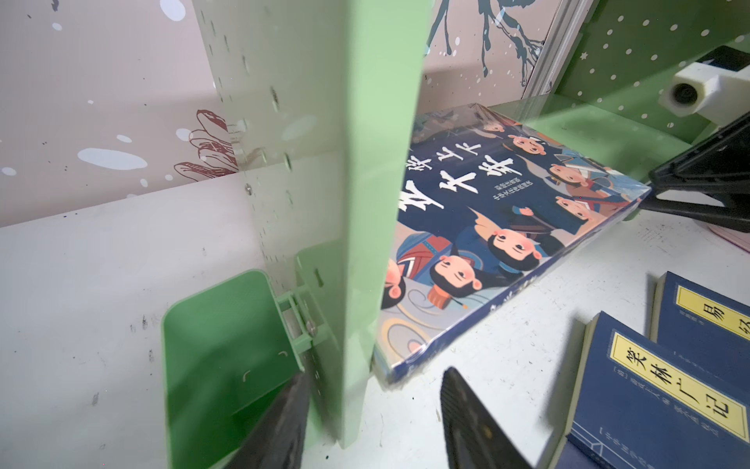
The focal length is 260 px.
Would the gripper still be short of the cover located at (x=657, y=416) after advancing 3 centimetres in the direction it points?
yep

Looking at the gripper, is the book located at (x=504, y=199) off to its left or its right?
right

Moving forward 5 centimetres along where it's aimed, does the hand stay short of the book located at (x=504, y=199)?
yep

How far vertically does the cover located at (x=657, y=416) sit from the gripper's forward line, in the gripper's own frame? I need it in centimetres. Round it. Say it as you would aloud.
thirteen centimetres down

Looking at the image, does the cover located at (x=657, y=416) sit to the right of the end effector?
yep

Which direction along the image's vertical axis must the gripper shift to point at the book located at (x=504, y=199)?
up

